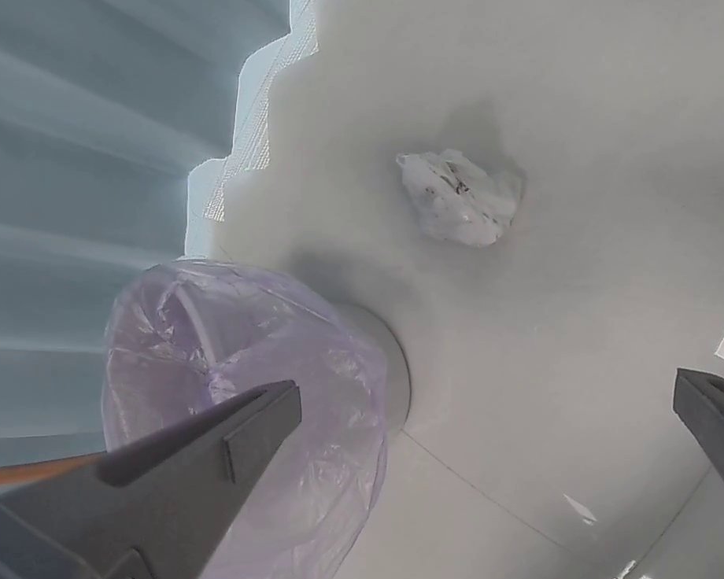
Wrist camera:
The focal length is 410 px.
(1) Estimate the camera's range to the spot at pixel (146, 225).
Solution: about 0.658 meters
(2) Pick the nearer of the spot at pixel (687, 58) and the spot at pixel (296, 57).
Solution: the spot at pixel (687, 58)
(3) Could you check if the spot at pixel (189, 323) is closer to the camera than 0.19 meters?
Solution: no
